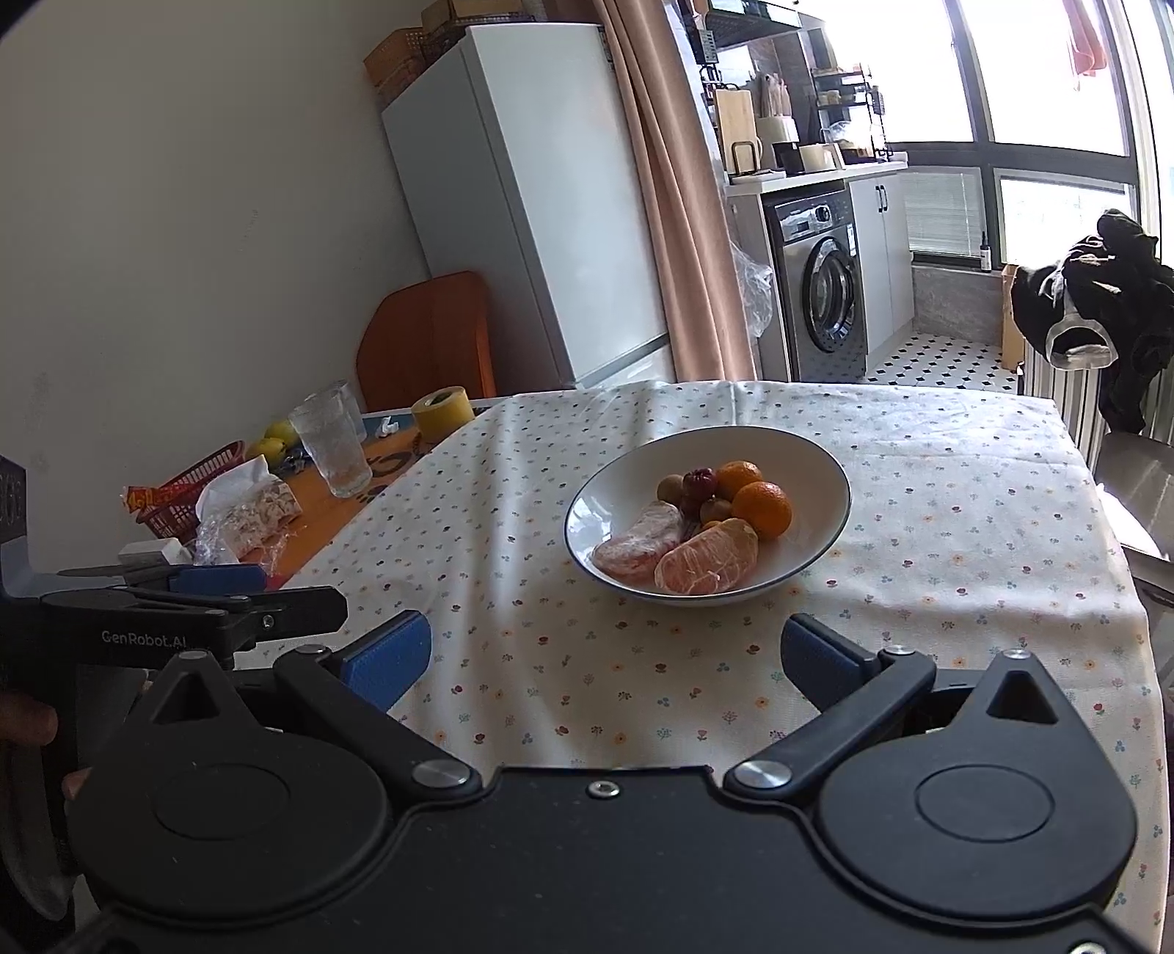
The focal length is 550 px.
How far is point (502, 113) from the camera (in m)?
0.920
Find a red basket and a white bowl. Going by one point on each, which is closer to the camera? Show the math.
Red basket: pixel (177, 518), depth ≈ 65.2 cm
White bowl: pixel (613, 498), depth ≈ 44.1 cm
Comparison: 44.1 < 65.2
Closer to the camera: white bowl
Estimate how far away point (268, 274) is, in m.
1.146
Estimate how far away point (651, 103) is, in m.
1.099
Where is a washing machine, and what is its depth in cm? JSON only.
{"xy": [813, 233], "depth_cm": 166.3}
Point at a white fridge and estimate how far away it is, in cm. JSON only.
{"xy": [511, 150], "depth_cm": 96.2}
